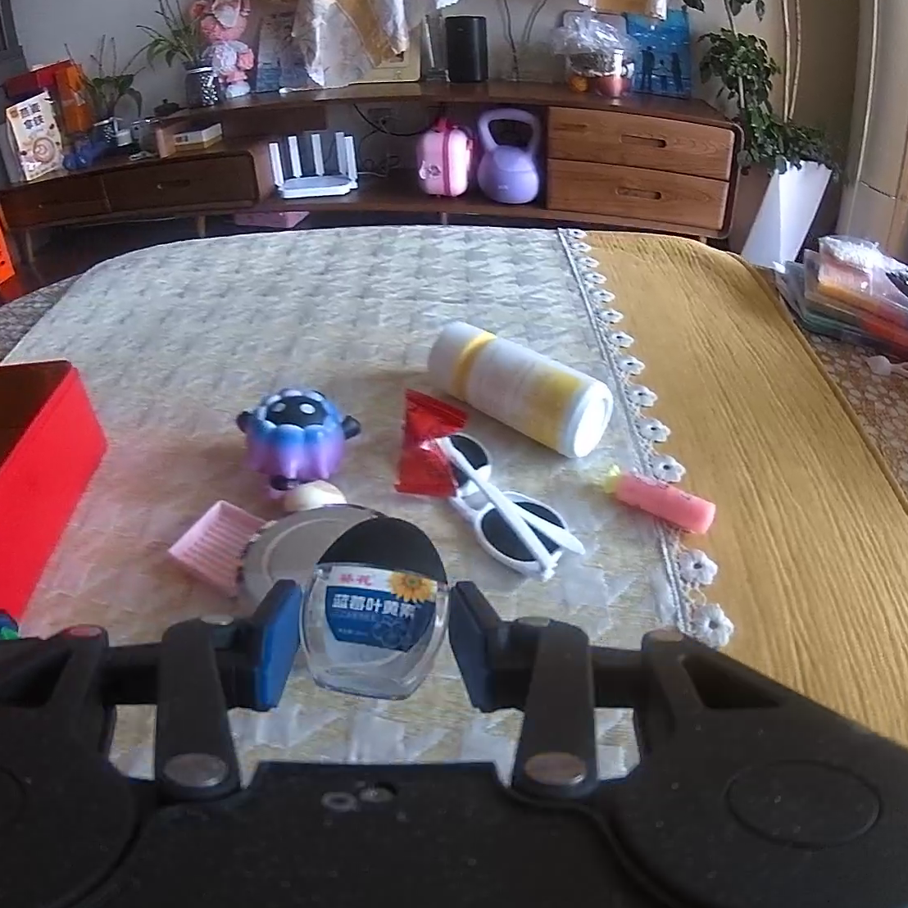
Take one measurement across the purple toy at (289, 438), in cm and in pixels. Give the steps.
Real size ≈ 6.0 cm
Edges: (247, 450), (356, 420)
Size in pixels = √((356 − 247)² + (450 − 420)²) = 113 px
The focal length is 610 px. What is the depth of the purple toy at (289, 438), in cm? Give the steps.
Depth = focal length × real size / size in pixels = 610 × 6.0 / 113 = 32.4 cm
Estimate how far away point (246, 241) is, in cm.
58.8
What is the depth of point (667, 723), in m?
0.064
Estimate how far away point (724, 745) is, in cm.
5.4
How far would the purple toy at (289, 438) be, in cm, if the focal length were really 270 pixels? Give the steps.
Depth = focal length × real size / size in pixels = 270 × 6.0 / 113 = 14.3 cm
